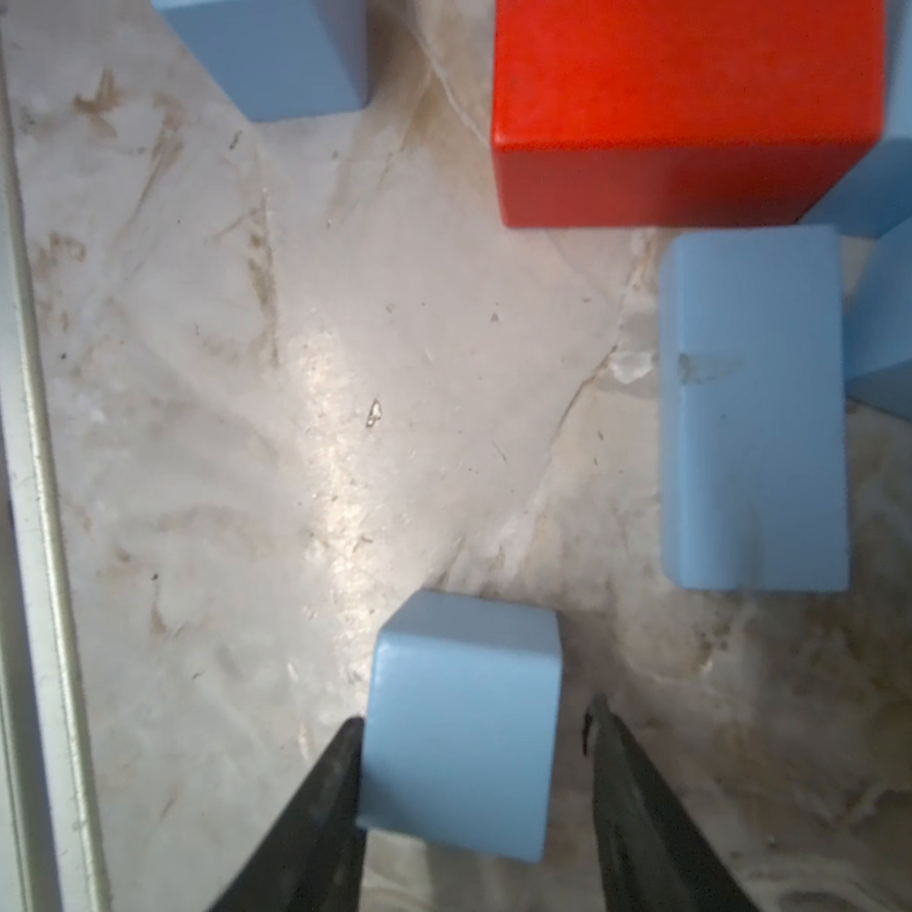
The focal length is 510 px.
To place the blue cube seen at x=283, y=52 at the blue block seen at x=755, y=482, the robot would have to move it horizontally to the right in the image.
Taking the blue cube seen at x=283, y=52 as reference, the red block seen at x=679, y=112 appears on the right side in the photo.
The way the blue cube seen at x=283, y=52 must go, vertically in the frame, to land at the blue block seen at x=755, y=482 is down.
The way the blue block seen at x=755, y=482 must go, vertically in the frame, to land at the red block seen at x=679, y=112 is up.
